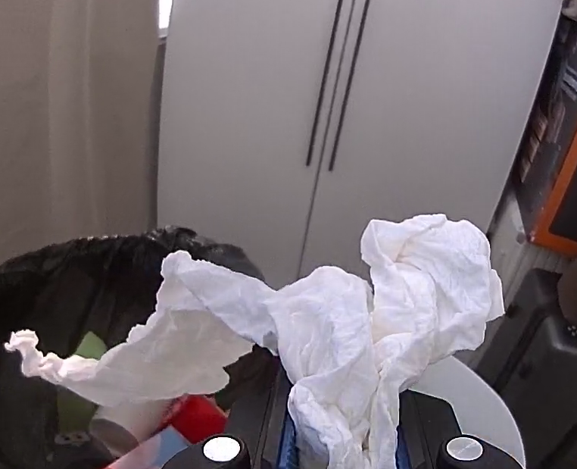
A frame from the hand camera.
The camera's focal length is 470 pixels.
[request] Which one is closer up, pixel column 60, row 42 or pixel column 409, row 292?
[reply] Pixel column 409, row 292
[request] Next, the distance between pixel column 409, row 292 and pixel column 496, row 364.
[reply] 43 in
[request] Does pixel column 110, row 430 appear closer to the camera than pixel column 496, row 364 in this picture? Reply YES or NO.
[reply] YES
[request] At what distance from the camera does pixel column 187, row 3 appear?
[reply] 45 in
[request] Say which is more distant from the camera: pixel column 36, row 217 or pixel column 466, row 194.
[reply] Pixel column 466, row 194
